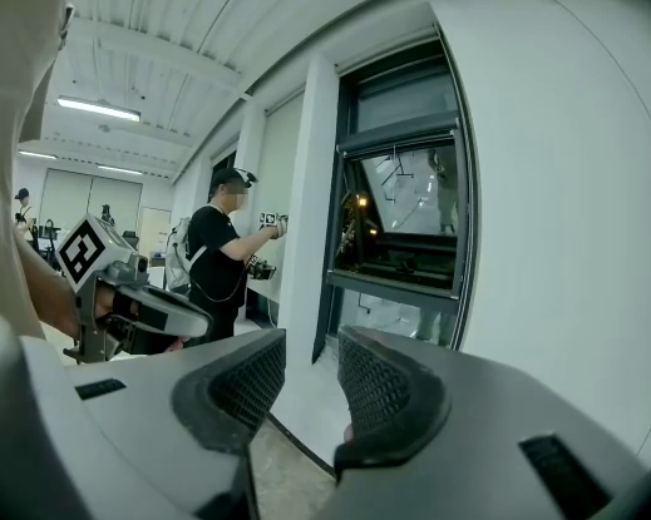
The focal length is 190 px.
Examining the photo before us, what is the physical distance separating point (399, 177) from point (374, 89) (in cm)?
78.2

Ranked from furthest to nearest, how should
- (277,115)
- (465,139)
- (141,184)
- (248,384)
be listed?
1. (141,184)
2. (277,115)
3. (465,139)
4. (248,384)

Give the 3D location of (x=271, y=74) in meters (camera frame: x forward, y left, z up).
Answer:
(1.242, 0.486, 1.744)

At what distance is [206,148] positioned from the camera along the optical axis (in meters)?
2.558

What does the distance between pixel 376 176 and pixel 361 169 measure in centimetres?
12.1

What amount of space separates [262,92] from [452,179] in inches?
71.51

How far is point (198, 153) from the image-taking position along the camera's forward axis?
2.798m

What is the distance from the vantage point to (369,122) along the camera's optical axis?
122.2 centimetres

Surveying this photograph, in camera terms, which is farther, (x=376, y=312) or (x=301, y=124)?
(x=376, y=312)

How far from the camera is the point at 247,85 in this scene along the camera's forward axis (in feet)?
4.225

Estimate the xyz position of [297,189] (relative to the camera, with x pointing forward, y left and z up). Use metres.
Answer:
(0.967, 0.148, 0.379)

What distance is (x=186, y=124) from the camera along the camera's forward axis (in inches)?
82.56

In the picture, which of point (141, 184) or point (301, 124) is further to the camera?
point (141, 184)

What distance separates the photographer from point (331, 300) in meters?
1.292

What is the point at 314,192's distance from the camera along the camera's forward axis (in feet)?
3.323

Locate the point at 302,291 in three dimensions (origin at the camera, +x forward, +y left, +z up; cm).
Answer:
(105.7, 12.5, -17.7)

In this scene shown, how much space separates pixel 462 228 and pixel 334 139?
92.1 centimetres

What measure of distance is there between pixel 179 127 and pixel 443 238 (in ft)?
12.739

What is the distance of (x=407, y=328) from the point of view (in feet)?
3.687

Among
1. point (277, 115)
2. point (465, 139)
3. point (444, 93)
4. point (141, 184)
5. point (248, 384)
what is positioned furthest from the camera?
point (141, 184)

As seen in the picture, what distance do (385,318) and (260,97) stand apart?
225.9 centimetres

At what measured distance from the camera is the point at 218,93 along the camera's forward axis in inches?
60.14
